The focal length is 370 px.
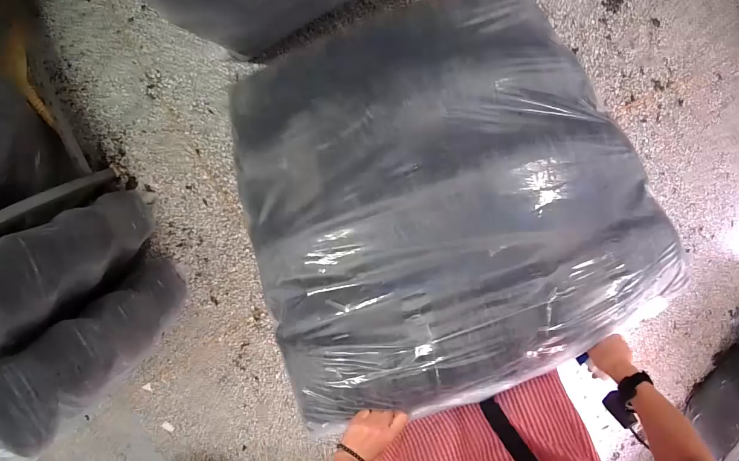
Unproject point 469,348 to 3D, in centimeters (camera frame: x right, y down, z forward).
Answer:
(14.5, 17.0, 50.7)

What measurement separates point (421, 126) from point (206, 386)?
122.9 cm

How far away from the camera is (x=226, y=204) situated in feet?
3.416

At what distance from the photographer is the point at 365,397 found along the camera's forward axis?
53.2cm

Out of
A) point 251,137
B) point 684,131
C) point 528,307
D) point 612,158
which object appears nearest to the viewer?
point 528,307

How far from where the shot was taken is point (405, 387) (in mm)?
522

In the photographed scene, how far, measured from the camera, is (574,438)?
18.46 inches

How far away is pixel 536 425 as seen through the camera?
50.0 centimetres

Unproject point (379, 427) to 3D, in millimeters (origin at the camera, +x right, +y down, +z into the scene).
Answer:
(12, 298, 509)

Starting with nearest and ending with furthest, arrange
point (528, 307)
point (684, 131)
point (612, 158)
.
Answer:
point (528, 307)
point (612, 158)
point (684, 131)

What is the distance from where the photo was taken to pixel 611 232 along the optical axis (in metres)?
0.513

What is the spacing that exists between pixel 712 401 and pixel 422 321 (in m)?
2.182

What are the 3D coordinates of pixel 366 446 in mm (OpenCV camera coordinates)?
(-9, 332, 504)

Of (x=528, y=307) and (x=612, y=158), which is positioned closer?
(x=528, y=307)

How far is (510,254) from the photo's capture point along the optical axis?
52.3 cm

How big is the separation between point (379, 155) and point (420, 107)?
0.114 m

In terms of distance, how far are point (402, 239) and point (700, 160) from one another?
127.7 cm

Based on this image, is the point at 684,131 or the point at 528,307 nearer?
the point at 528,307

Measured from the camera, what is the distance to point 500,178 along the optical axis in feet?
1.826

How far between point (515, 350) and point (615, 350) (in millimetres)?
177

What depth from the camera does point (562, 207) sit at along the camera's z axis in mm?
531

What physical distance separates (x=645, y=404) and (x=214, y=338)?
1.245 meters

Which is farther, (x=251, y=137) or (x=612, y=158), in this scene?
(x=251, y=137)
